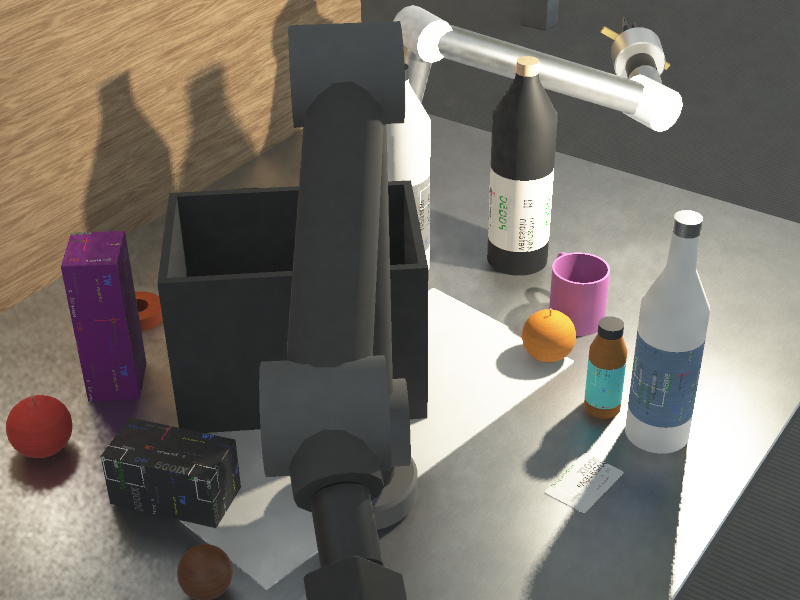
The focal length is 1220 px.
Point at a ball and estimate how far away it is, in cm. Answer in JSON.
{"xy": [204, 572], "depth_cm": 122.2}
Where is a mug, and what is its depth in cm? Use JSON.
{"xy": [580, 296], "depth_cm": 158.6}
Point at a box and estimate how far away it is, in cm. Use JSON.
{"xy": [172, 472], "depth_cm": 130.5}
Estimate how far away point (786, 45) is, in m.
4.52
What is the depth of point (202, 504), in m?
1.32
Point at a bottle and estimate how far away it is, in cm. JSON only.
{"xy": [521, 174], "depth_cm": 164.8}
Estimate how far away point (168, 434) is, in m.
1.35
